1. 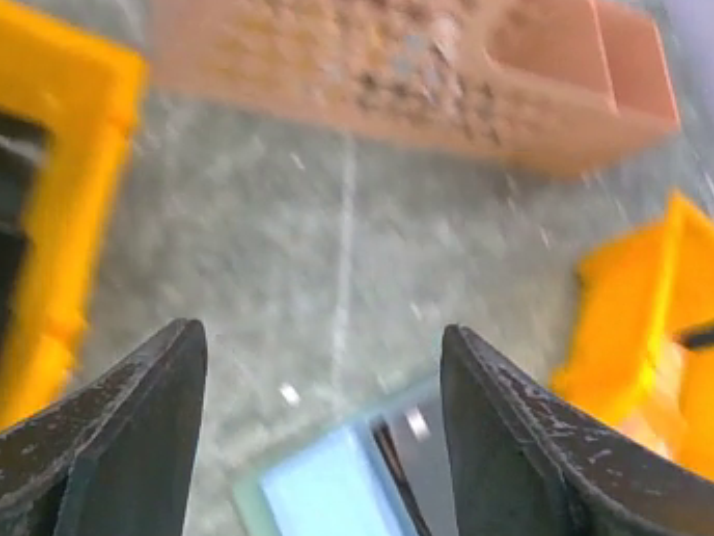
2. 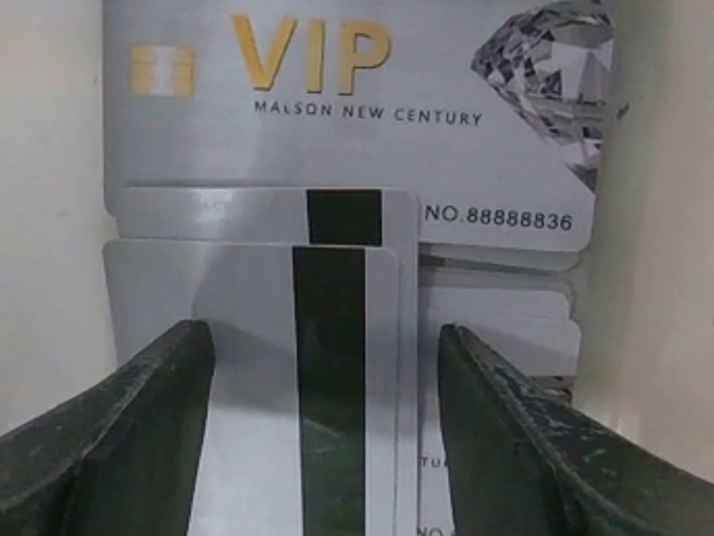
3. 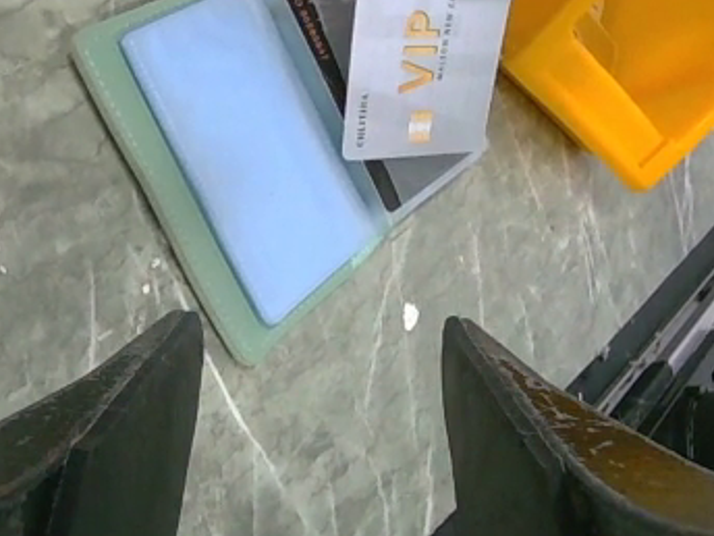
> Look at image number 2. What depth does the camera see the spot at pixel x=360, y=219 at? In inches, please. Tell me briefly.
About 5.5 inches from the camera.
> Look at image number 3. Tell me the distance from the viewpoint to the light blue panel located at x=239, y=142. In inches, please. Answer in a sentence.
It's about 9.4 inches away.
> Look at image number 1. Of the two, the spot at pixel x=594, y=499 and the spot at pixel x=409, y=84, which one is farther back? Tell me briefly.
The spot at pixel x=409, y=84.
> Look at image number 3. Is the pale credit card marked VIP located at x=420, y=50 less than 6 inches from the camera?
No
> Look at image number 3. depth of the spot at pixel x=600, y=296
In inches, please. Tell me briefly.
16.5 inches.
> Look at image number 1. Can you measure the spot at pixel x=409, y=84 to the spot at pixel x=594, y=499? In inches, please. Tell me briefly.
15.3 inches
